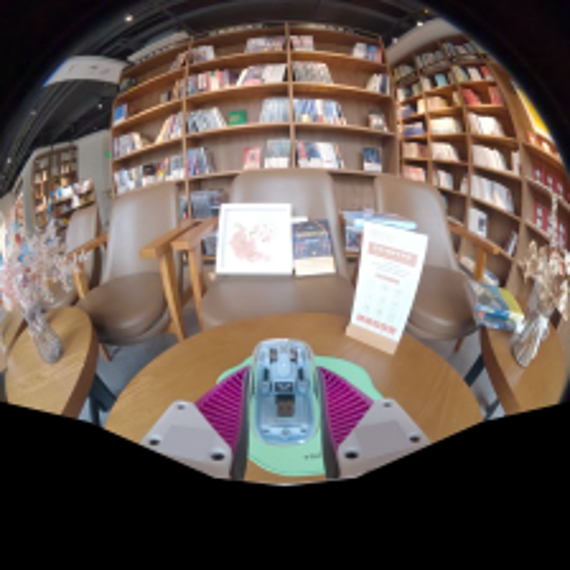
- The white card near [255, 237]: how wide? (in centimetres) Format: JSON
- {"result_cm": 29.4}
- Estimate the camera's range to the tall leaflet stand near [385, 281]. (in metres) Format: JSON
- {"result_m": 0.336}
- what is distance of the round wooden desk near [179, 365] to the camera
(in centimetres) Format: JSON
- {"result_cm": 34.6}
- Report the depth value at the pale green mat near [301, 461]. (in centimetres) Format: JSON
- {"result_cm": 20.5}
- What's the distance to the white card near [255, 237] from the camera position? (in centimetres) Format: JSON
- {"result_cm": 86.1}
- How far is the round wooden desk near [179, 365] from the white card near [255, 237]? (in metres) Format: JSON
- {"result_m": 0.614}
